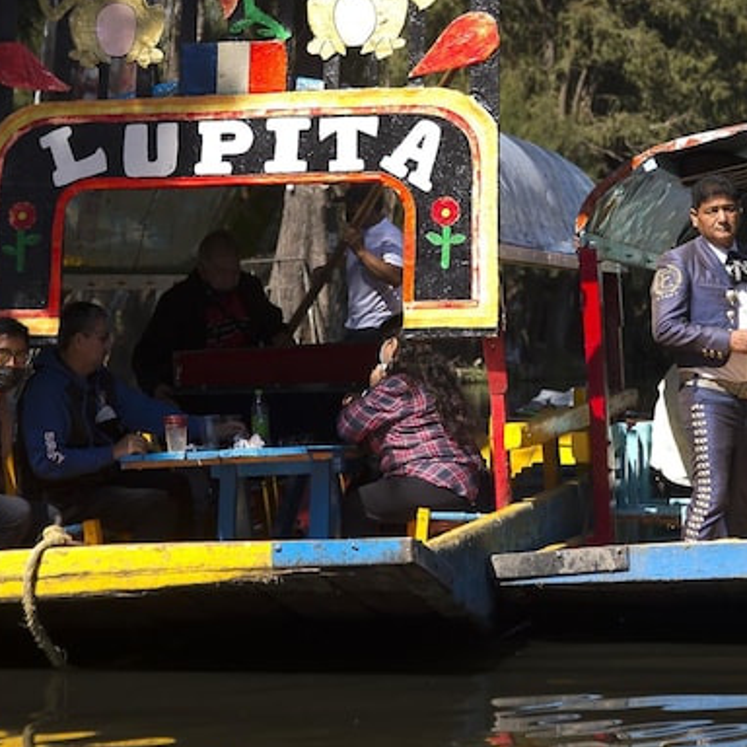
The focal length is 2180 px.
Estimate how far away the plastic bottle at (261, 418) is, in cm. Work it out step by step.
Edges: (259, 390), (262, 444)
True span ≈ 25.2 cm
Apparent span = √((262 - 259)² + (444 - 390)²) = 54 px
Depth = focal length · true span / apparent span = 2180 · 25.2 / 54 = 1017.3 cm
